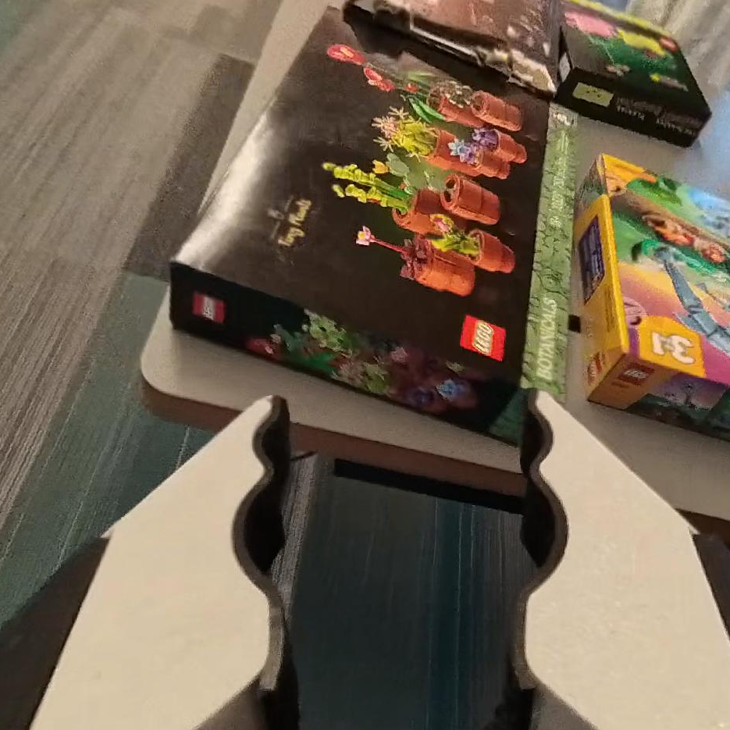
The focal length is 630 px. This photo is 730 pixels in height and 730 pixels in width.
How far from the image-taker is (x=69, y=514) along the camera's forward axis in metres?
1.027

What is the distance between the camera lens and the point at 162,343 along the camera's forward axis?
1.411 feet

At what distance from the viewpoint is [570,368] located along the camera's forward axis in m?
0.512

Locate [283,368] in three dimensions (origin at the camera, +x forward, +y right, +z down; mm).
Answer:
(441, -54, 8)

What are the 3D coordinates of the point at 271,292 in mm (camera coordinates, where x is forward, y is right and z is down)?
(399, -55, -39)

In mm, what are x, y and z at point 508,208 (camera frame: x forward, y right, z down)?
(523, 118, -119)

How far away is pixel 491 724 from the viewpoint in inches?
37.17

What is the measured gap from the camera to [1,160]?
1502mm

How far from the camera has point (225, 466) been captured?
10.8 cm

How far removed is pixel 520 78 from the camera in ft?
2.153

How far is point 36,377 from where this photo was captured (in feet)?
3.862

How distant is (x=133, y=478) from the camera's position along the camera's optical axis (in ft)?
3.584
